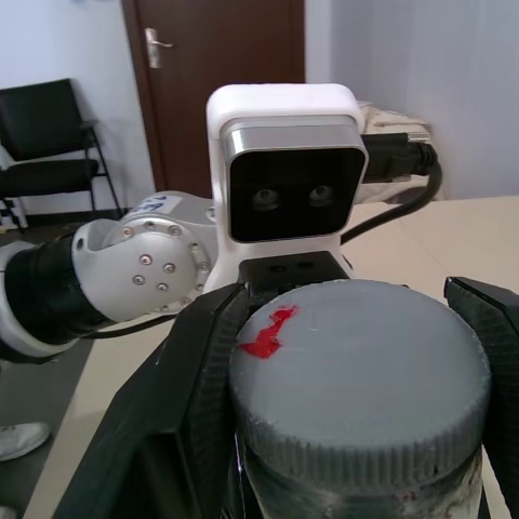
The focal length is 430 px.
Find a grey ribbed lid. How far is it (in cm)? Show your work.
Pixel: (361, 377)
Edge pixels: (231, 386), (489, 386)
Span in the image = 489 - 231 = 258 px
Physical span ≈ 4.3 cm
Depth = focal length * physical span / span in the image = 430 * 4.3 / 258 = 7.2 cm
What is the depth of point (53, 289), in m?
0.216
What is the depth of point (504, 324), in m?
0.074
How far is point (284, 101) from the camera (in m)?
0.129
